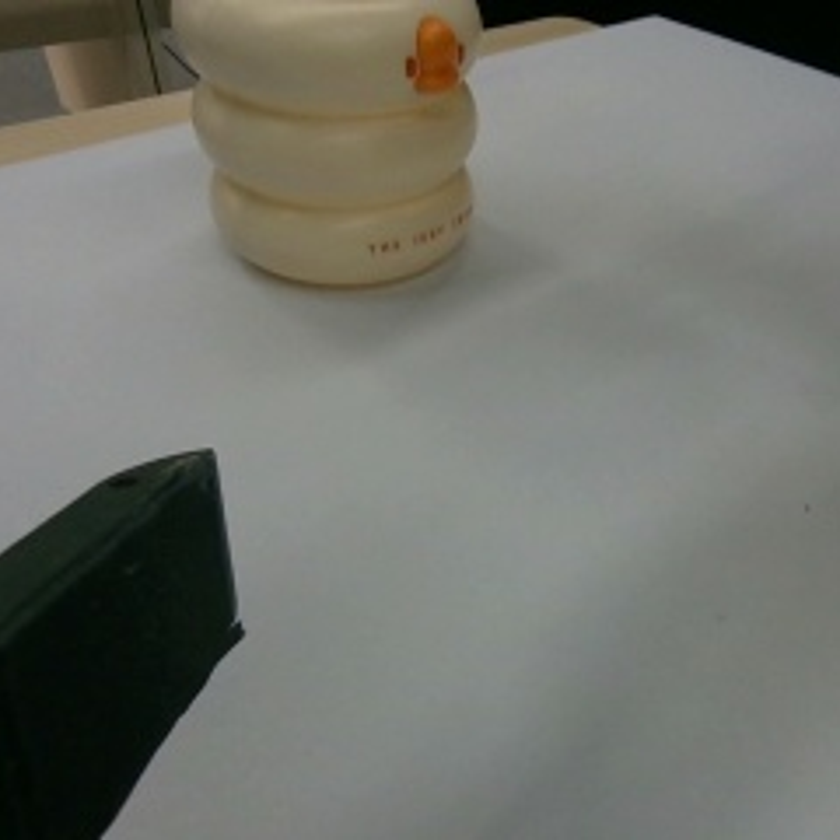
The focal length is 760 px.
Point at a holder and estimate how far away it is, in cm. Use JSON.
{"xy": [334, 148], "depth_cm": 24.5}
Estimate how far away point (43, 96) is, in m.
1.915
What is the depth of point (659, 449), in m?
0.240
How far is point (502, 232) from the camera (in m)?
0.330
